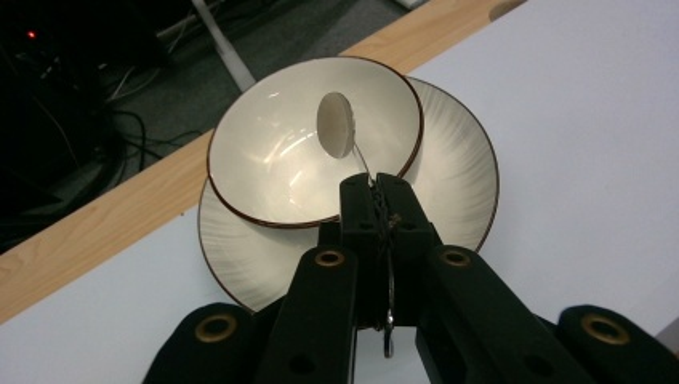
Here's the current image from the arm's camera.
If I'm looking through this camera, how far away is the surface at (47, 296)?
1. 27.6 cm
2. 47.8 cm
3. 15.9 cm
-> 1.
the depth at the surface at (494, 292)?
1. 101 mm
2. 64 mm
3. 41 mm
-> 2.
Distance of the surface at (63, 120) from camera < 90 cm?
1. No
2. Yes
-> 1.
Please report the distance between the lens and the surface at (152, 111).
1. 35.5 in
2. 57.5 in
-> 2.
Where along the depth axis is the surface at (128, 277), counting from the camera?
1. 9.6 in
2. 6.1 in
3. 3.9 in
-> 1.
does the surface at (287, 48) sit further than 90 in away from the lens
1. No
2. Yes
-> 1.
